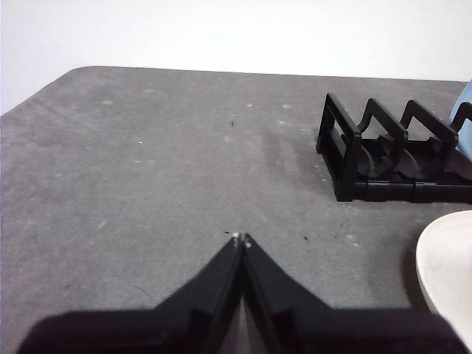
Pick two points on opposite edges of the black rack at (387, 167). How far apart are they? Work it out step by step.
Physical span ≈ 15.8 cm
Opposite edges: (316, 147), (455, 149)
Apparent span = √((455 - 316)² + (149 - 147)²) = 139 px
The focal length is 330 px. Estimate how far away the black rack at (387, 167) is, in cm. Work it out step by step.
Distance = focal length × physical span / apparent span = 330 × 15.8 / 139 = 37.5 cm
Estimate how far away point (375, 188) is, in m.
0.35
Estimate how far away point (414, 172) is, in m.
0.36
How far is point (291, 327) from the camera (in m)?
0.05
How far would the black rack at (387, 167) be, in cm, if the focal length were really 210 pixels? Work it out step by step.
Distance = focal length × physical span / apparent span = 210 × 15.8 / 139 = 23.9 cm
